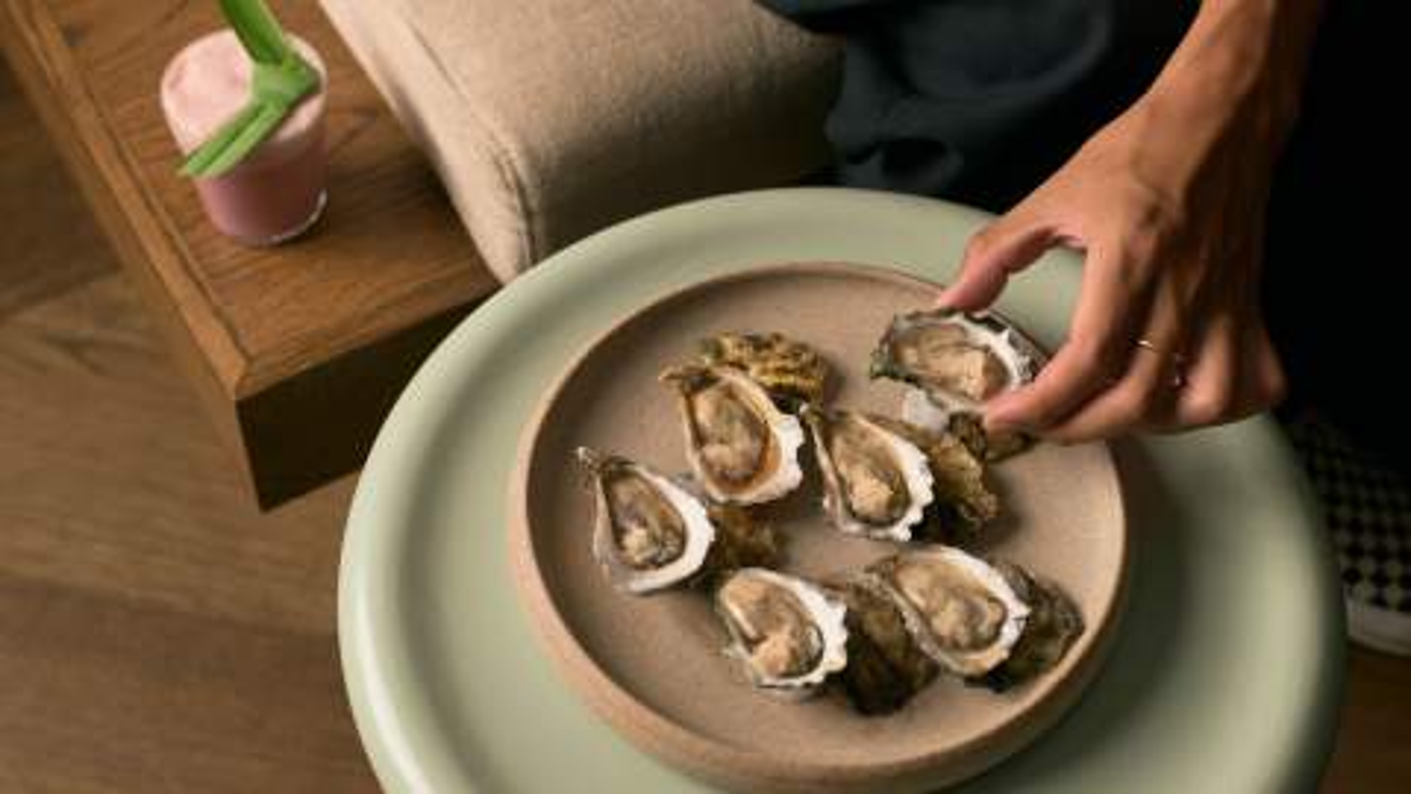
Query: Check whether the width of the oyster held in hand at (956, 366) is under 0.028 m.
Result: Nope.
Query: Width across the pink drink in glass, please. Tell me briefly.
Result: Close to 0.076 m.
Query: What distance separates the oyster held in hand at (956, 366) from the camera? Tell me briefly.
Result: It's roughly 1.056 m from the lens.
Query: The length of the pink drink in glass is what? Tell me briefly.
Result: Roughly 0.108 m.
